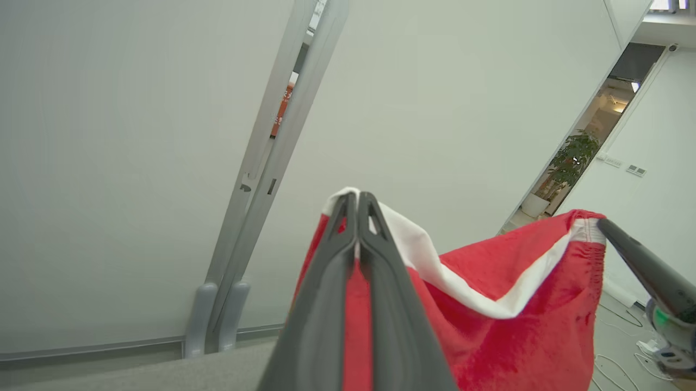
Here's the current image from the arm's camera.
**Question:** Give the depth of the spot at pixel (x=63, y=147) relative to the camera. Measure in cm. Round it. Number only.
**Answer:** 34

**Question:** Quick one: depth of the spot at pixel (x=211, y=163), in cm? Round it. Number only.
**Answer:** 44

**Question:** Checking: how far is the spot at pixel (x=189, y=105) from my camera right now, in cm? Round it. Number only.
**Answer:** 39

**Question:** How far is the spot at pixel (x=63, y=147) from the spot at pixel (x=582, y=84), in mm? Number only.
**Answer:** 1287

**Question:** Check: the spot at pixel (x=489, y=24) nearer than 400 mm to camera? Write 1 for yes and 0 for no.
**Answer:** 0

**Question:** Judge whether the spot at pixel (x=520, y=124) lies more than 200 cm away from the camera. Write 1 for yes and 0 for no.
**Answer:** 0

